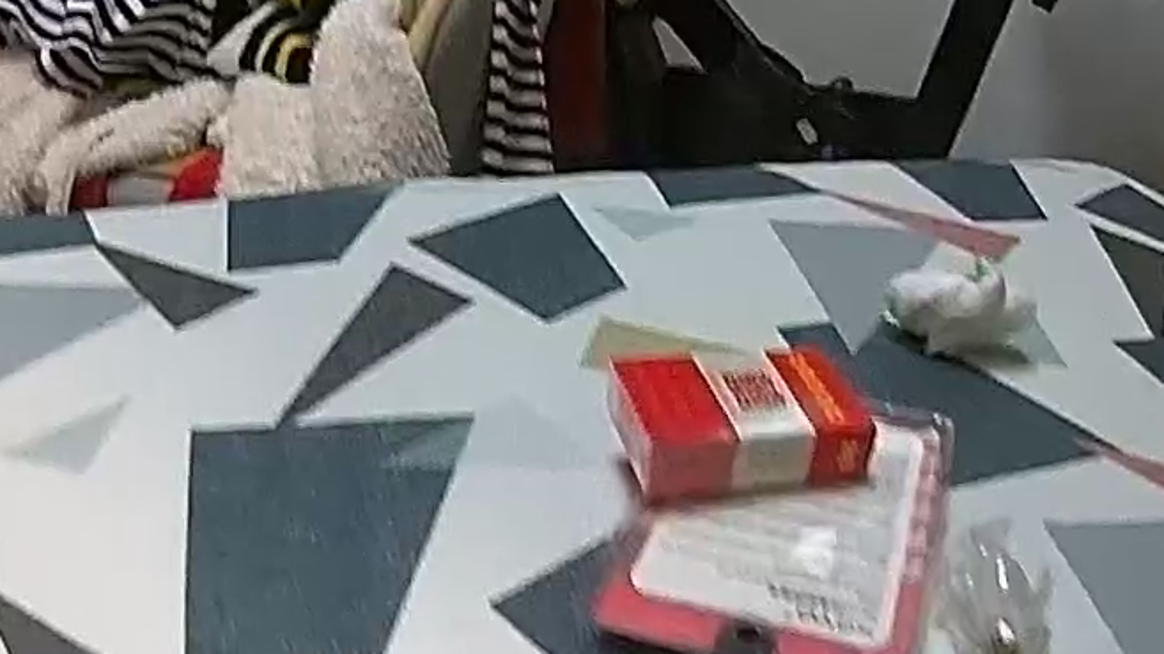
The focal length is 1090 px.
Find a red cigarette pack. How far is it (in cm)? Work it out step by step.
Location: (702, 420)
Opposite edges: (619, 433), (868, 407)
Size in the image = sqrt((868 - 619)^2 + (433 - 407)^2) = 250 px
Actual size: about 9.5 cm
Distance = focal length * actual size / size in the image = 1090 * 9.5 / 250 = 41.4 cm
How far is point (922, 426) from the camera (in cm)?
43.5
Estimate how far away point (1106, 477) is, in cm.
43.1
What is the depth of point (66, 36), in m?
0.83
